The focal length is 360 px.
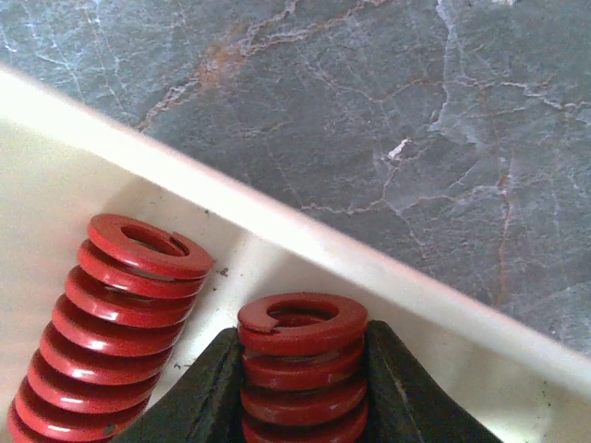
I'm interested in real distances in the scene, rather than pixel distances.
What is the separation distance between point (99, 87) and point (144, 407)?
0.291 feet

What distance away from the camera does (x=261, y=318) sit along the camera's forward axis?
0.087m

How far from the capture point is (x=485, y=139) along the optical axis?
0.313 feet

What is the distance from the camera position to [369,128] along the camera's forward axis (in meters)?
0.098

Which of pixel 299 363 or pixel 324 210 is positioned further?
pixel 324 210

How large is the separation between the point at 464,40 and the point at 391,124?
2.9 centimetres

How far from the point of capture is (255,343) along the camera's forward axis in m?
0.079

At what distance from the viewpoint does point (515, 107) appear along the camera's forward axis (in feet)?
0.309

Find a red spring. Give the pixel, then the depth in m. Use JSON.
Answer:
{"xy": [301, 355], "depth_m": 0.078}

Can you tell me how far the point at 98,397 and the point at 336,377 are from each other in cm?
5.2

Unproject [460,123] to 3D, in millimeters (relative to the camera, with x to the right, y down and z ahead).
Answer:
(45, -26, 96)

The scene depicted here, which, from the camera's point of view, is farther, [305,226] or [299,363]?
[305,226]

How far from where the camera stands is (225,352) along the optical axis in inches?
2.95

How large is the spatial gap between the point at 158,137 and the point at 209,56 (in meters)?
0.027

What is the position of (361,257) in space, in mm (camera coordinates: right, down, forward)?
(19, 10, 99)

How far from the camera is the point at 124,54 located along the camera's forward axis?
0.102 meters

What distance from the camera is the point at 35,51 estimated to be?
0.340ft
